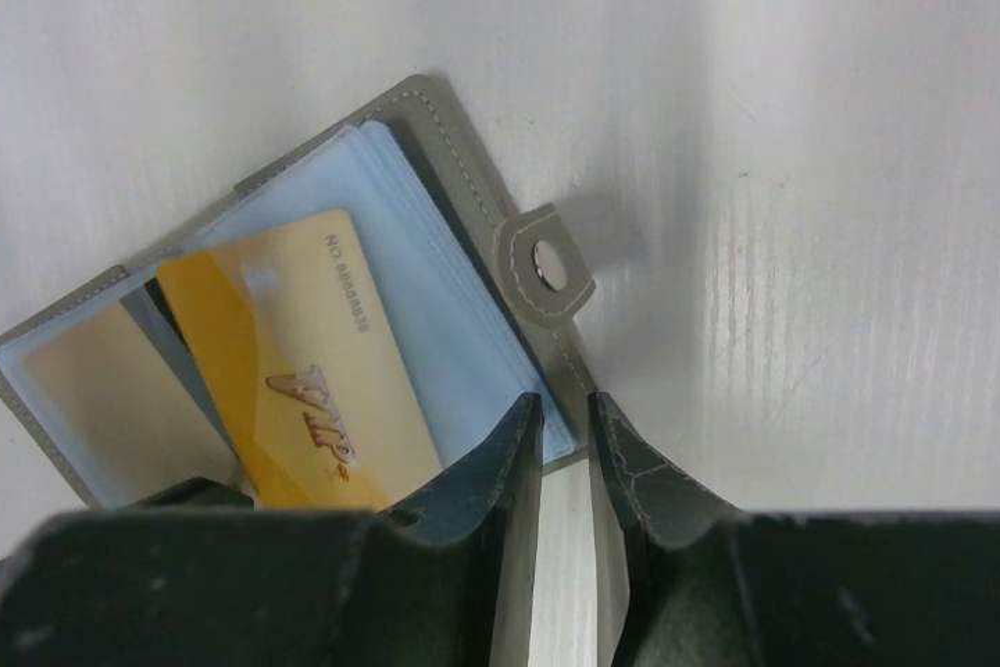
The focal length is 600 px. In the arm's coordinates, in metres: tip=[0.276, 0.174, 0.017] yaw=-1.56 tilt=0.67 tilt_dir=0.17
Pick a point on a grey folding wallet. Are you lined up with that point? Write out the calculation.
Grey folding wallet: at (92, 371)
Going straight down, the gripper lands at: (566, 393)
Gap right in the image ≈ -0.133 m
Gap up in the image ≈ 0.002 m
Image right, in the arm's axes = (cos(yaw), sin(yaw)) = (cos(-1.56), sin(-1.56)) = (0.011, -1.000)
Image up, in the arm's axes = (-sin(yaw), cos(yaw)) = (1.000, 0.011)
Move = gap right × image right + gap up × image up = -0.133 × (0.011, -1.000) + 0.002 × (1.000, 0.011) = (0.001, 0.133) m
Target = tip + move = (0.276, 0.174) + (0.001, 0.133) = (0.277, 0.307) m
Length of the move = √(0.001² + 0.133²) = 0.133 m
Lined up (within 0.02 m)? 0.133 ≥ 0.02, so no
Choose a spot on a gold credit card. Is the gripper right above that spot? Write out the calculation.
Gold credit card: at (271, 295)
Going straight down, the gripper lands at: (566, 393)
Gap right in the image ≈ -0.075 m
Gap up in the image ≈ 0.026 m
Image right, in the arm's axes = (cos(yaw), sin(yaw)) = (cos(-1.56), sin(-1.56)) = (0.011, -1.000)
Image up, in the arm's axes = (-sin(yaw), cos(yaw)) = (1.000, 0.011)
Move = gap right × image right + gap up × image up = -0.075 × (0.011, -1.000) + 0.026 × (1.000, 0.011) = (0.025, 0.075) m
Target = tip + move = (0.276, 0.174) + (0.025, 0.075) = (0.301, 0.249) m
Length of the move = √(0.025² + 0.075²) = 0.079 m
Lined up (within 0.02 m)? 0.079 ≥ 0.02, so no
